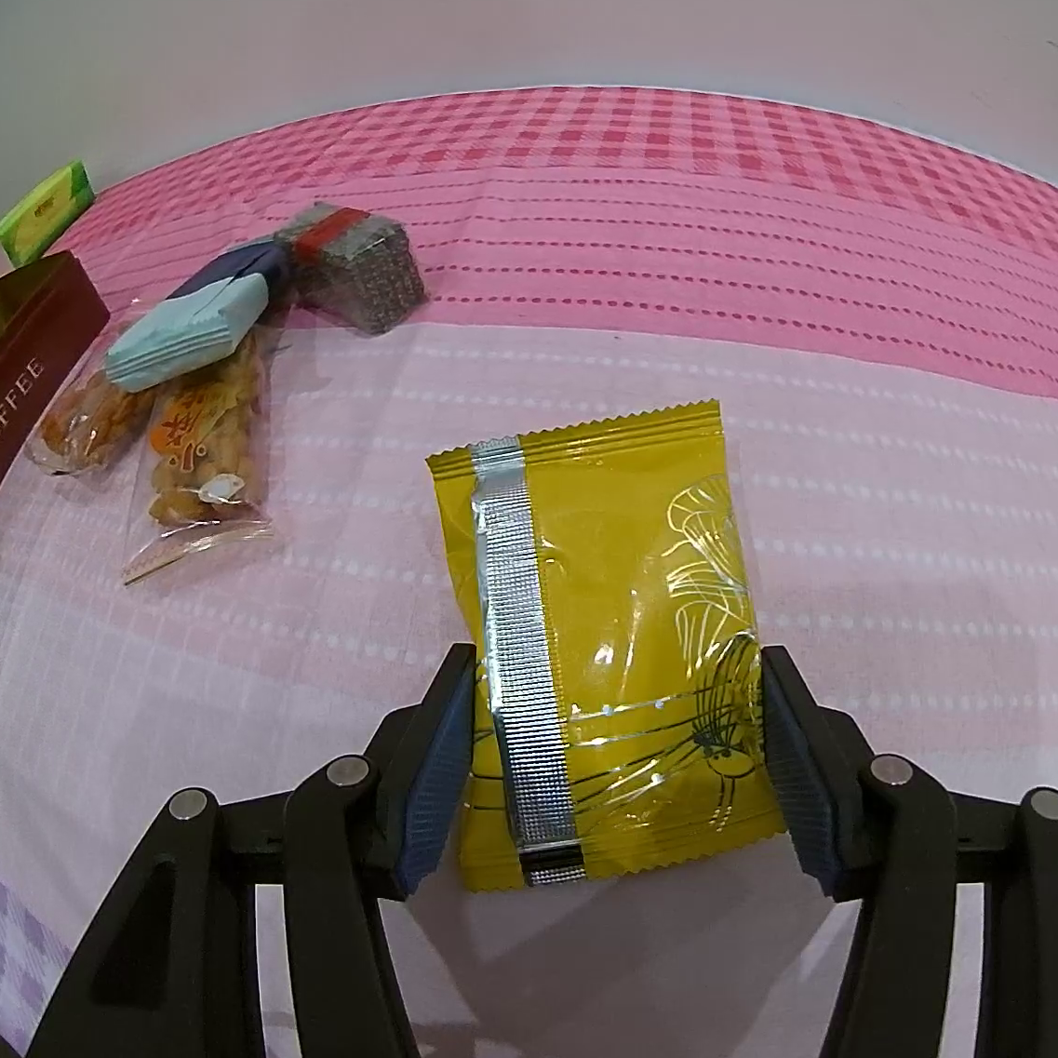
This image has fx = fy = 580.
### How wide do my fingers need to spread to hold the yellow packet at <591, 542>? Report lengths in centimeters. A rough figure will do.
5

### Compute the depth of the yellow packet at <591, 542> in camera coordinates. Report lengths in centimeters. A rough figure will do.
12

